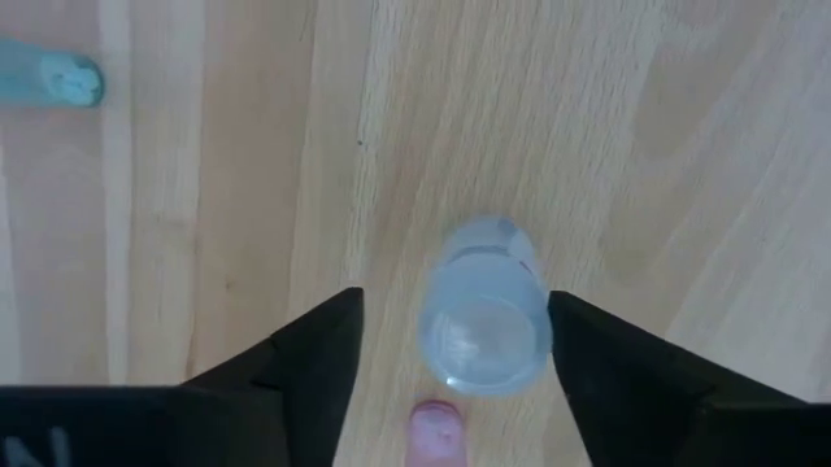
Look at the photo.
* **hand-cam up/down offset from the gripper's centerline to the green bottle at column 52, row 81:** 6 centimeters up
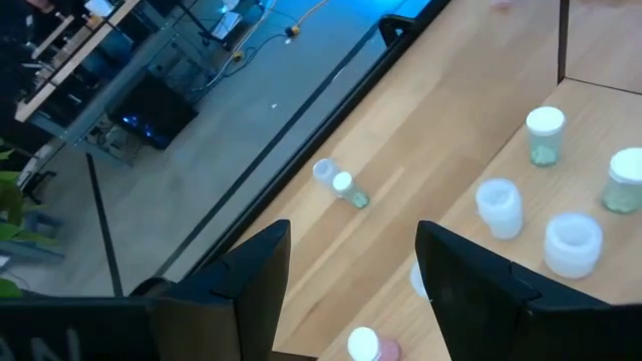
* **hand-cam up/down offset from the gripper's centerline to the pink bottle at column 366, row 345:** 15 centimeters down
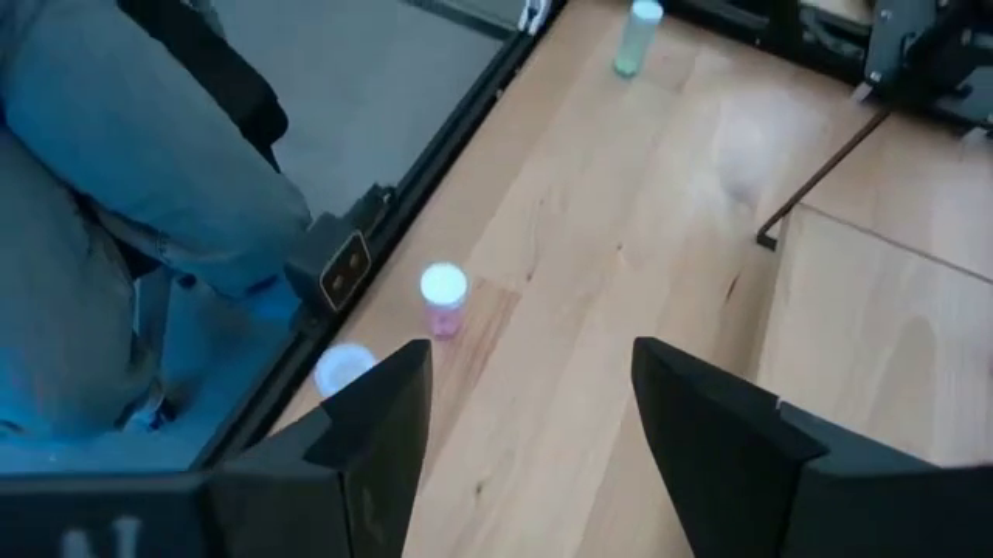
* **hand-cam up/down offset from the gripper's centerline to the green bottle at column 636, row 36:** 10 centimeters up
